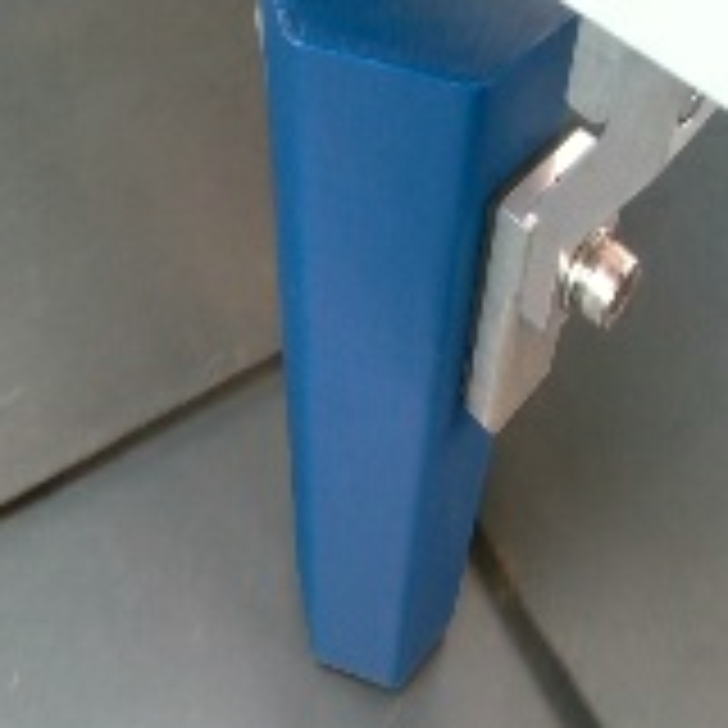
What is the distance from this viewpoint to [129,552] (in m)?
0.23

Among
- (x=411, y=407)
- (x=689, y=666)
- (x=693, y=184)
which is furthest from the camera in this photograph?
(x=693, y=184)

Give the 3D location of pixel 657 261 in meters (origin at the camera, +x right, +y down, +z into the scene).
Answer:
(0.087, -0.023, 0.212)

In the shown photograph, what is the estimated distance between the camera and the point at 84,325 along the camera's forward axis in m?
0.24

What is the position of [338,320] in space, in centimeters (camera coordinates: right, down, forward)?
(-0.5, -0.6, 13.1)

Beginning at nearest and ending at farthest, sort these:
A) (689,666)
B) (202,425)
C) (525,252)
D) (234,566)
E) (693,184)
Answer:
(525,252) → (689,666) → (693,184) → (234,566) → (202,425)

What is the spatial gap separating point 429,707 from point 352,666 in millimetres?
27

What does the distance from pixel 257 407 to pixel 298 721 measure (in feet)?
0.29

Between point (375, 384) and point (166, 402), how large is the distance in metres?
0.13

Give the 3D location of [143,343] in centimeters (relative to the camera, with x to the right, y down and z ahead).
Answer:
(-7.6, -0.5, 24.6)

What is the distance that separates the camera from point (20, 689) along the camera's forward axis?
209 millimetres

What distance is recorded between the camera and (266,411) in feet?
0.86

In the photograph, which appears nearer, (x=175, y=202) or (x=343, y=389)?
(x=343, y=389)

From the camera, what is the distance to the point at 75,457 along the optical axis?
24.0cm

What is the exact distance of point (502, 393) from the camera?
133 millimetres

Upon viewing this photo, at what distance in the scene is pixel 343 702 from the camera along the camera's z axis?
0.21 meters

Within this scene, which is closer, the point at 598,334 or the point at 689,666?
the point at 689,666

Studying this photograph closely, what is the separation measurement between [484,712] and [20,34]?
0.21 m

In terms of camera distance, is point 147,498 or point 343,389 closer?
point 343,389

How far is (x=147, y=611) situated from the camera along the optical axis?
22.3cm

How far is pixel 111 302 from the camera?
9.47 inches

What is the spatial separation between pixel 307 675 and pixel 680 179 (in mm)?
158

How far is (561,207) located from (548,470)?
12.1 cm
